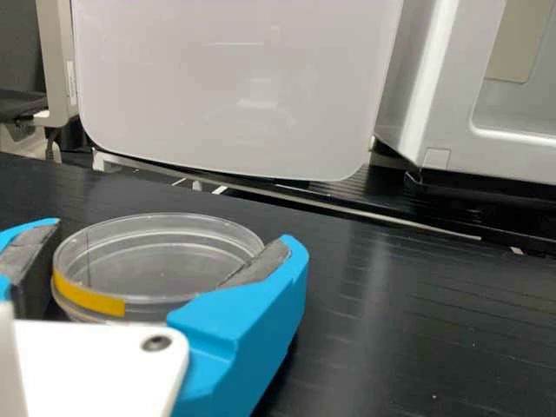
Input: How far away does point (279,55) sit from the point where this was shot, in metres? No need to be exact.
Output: 0.32 metres.
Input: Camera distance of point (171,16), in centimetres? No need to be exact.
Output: 33 centimetres.
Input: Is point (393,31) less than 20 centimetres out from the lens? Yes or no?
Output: No.
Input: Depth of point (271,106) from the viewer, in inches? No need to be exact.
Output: 13 inches.
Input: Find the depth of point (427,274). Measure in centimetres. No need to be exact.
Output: 24 centimetres.
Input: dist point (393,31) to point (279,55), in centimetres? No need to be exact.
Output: 9 centimetres.
